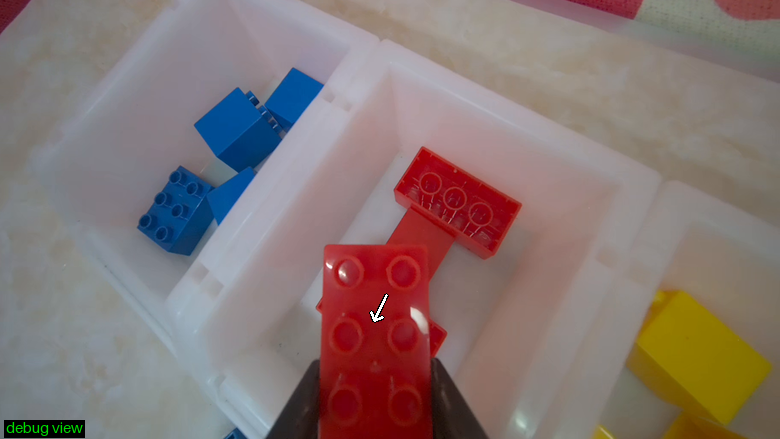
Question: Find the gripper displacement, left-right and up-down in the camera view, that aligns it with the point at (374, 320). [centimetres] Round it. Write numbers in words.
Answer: right zero centimetres; up three centimetres

